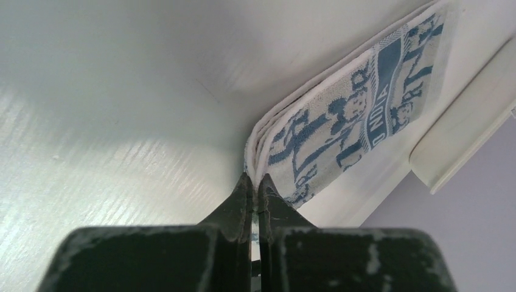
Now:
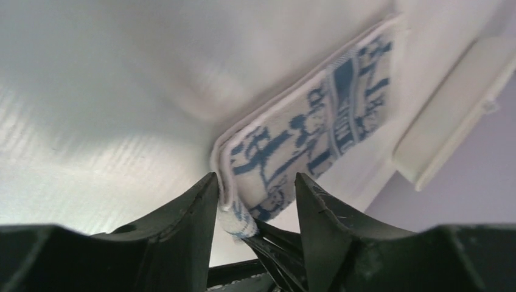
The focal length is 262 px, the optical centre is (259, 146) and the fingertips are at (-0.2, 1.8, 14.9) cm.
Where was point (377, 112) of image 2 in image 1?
[413, 104]
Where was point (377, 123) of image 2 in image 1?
[411, 115]
